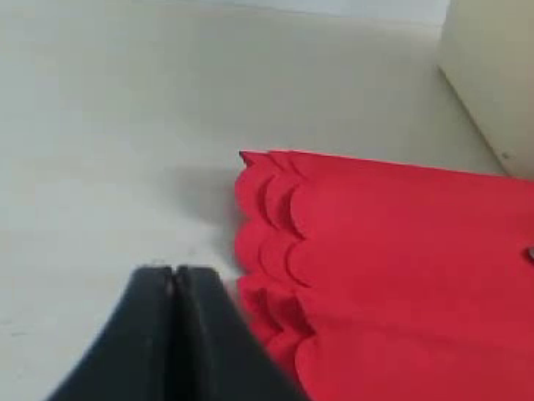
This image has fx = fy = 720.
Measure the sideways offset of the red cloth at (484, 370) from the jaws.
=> Right by 13.7 cm
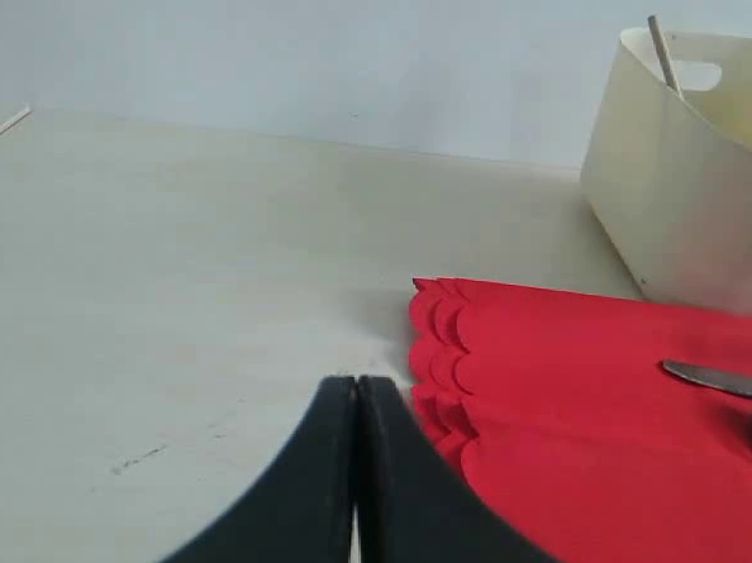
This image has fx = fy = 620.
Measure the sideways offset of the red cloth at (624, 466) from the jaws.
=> Right by 13.7 cm
